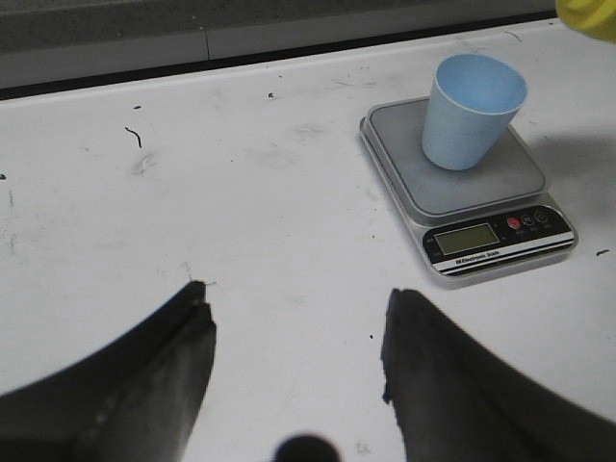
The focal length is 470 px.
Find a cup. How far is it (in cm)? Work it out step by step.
Pixel: (477, 93)
Edge pixels: (432, 88), (500, 133)
Span in the image = √((500 − 432)² + (133 − 88)²) = 82 px
True span ≈ 6.9 cm
Distance = focal length × true span / span in the image = 470 × 6.9 / 82 = 39.5 cm
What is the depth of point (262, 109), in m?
0.530
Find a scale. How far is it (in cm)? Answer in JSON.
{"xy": [484, 221], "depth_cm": 42.6}
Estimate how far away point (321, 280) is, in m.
0.408
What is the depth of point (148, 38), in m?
0.512
